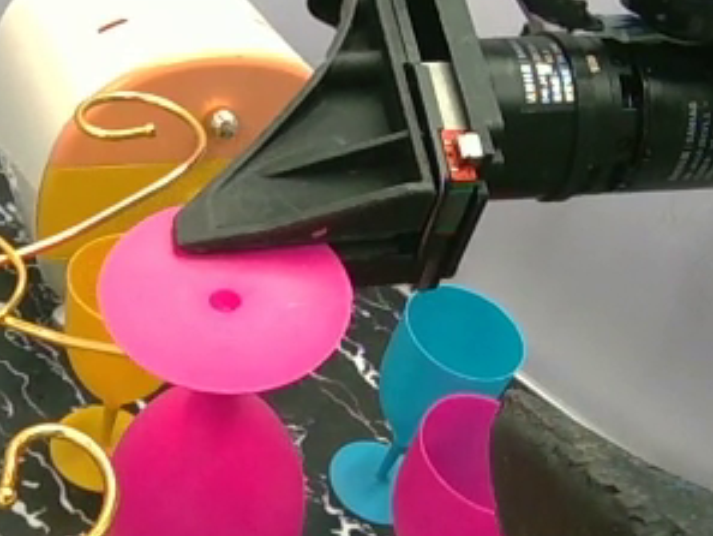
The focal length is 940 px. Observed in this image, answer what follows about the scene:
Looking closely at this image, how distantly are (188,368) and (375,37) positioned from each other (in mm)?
135

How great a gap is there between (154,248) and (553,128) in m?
0.136

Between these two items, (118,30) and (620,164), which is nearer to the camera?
(620,164)

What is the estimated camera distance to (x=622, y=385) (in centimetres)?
84.2

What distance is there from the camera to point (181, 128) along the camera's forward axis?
613 millimetres

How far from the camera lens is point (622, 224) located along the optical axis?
30.92 inches

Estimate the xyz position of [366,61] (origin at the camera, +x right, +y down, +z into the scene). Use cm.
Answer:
(0.3, -6.9, 31.8)

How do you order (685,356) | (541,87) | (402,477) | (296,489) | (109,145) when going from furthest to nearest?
(685,356)
(109,145)
(402,477)
(296,489)
(541,87)

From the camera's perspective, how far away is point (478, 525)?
506mm

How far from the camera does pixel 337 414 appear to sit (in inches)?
29.28

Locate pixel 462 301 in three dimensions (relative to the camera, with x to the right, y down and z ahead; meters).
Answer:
(0.069, 0.023, 0.638)

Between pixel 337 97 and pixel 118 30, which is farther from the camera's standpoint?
pixel 118 30

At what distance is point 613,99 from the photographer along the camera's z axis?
31.9cm

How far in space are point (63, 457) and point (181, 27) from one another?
0.300 m

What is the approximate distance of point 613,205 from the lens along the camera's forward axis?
2.581 feet

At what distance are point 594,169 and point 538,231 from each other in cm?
51.3

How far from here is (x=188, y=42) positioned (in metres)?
0.601

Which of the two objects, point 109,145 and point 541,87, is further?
point 109,145

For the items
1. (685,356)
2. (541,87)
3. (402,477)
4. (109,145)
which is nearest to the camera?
(541,87)

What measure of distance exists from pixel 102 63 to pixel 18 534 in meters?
0.305

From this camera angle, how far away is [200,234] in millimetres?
286

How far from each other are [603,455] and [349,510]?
58.5 cm

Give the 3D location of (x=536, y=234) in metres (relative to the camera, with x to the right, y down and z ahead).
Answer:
(0.154, -0.028, 0.838)
